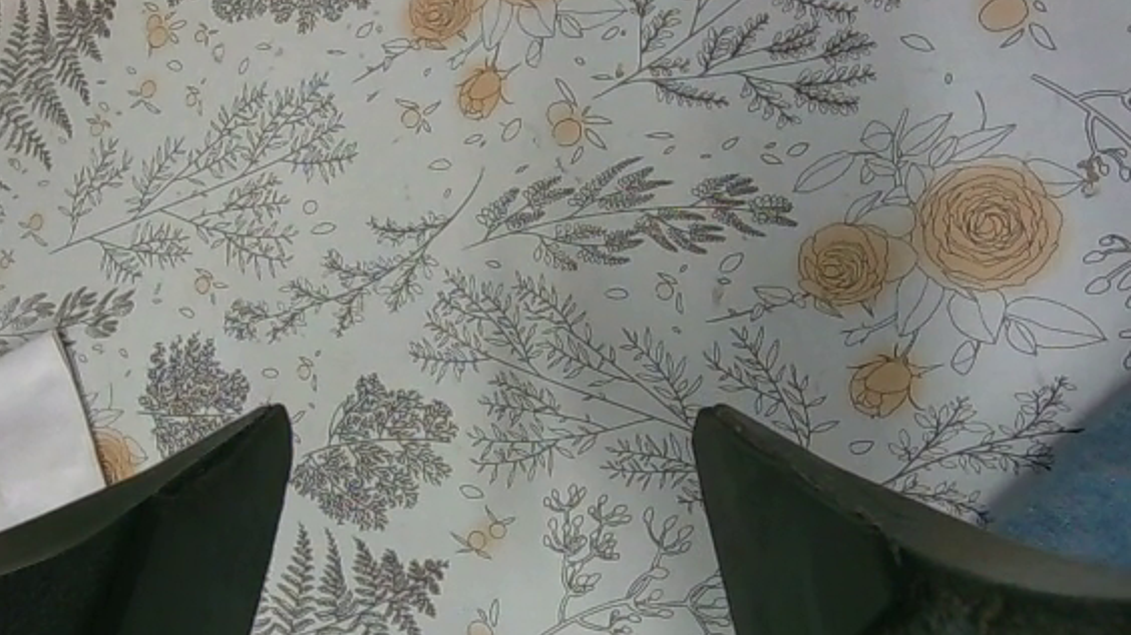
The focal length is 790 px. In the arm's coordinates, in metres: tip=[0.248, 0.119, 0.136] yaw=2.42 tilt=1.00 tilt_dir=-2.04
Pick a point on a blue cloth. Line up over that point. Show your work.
Blue cloth: at (1071, 509)
Going straight down, the gripper lands at: (634, 408)
Gap right in the image ≈ 0.120 m
Gap up in the image ≈ -0.025 m
Image right, in the arm's axes = (cos(yaw), sin(yaw)) = (cos(2.42), sin(2.42)) = (-0.751, 0.661)
Image up, in the arm's axes = (-sin(yaw), cos(yaw)) = (-0.661, -0.751)
Move = gap right × image right + gap up × image up = 0.120 × (-0.751, 0.661) + (-0.025) × (-0.661, -0.751) = (-0.074, 0.098) m
New position = tip + move = (0.248, 0.119) + (-0.074, 0.098) = (0.174, 0.217) m
Length of the move = √((-0.074)² + 0.098²) = 0.123 m
Lined up to begin with (within 0.02 m)? 0.123 ≥ 0.02, so no
